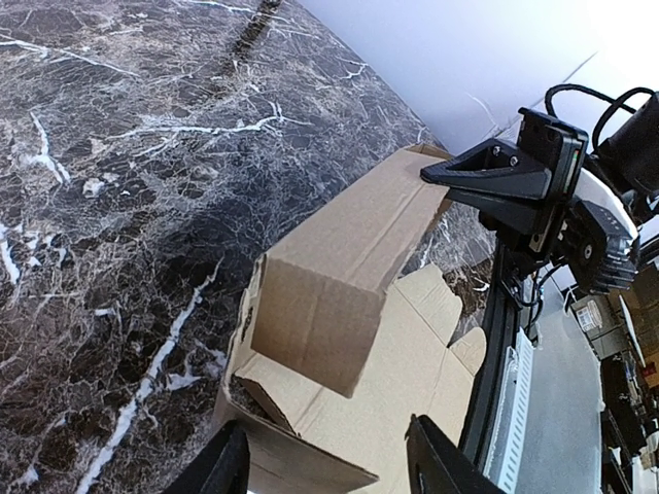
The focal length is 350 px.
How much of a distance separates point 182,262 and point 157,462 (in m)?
0.117

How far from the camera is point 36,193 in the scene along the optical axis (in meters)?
0.161

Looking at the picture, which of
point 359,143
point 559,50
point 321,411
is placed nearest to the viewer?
point 321,411

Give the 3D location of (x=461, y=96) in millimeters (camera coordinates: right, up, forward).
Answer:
(295, 318, 651)

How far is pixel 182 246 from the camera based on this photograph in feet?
0.693

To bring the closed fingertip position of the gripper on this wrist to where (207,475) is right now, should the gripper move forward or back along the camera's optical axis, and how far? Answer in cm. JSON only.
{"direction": "back", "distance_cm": 3.0}

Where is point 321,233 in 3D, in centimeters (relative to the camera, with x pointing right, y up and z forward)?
(0.0, 0.6, 14.1)

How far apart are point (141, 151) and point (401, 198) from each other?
0.594ft

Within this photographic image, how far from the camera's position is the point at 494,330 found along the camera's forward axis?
0.403 metres

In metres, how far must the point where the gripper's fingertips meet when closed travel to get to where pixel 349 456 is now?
0.137

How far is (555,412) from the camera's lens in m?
0.412

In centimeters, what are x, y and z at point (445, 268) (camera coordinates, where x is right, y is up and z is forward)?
(14.7, -2.3, 39.9)

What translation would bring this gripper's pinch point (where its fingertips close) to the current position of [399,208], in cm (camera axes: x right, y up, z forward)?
(3.5, 7.3, 7.4)

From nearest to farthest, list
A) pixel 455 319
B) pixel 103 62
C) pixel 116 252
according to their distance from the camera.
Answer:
pixel 116 252, pixel 103 62, pixel 455 319

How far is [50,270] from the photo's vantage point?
0.495 feet

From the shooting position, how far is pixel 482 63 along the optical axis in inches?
23.59

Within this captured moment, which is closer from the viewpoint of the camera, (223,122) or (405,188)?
(405,188)

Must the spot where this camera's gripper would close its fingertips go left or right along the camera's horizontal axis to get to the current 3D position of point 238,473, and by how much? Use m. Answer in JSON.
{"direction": "left", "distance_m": 0.025}

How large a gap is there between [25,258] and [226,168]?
0.165 metres

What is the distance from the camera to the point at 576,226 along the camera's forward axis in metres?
0.160

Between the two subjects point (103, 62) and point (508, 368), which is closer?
point (103, 62)

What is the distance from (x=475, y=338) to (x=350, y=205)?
0.280 metres

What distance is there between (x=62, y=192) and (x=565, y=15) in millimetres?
816

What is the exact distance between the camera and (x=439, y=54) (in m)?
0.630

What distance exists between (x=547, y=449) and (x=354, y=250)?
0.450 meters

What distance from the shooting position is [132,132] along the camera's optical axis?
22.7cm
